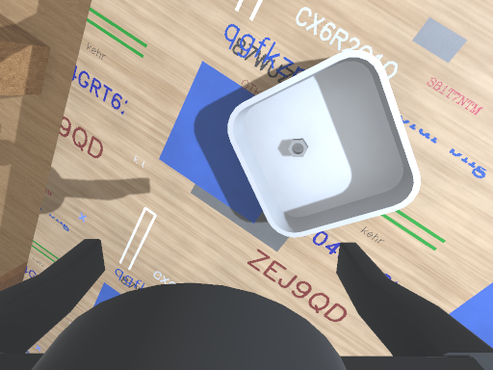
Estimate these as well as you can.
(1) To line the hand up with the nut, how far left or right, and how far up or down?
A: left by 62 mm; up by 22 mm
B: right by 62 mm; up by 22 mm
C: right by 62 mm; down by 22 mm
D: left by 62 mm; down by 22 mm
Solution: B: right by 62 mm; up by 22 mm
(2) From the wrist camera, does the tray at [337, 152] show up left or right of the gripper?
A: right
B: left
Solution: A: right
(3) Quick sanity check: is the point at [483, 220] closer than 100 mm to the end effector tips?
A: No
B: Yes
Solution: A: No
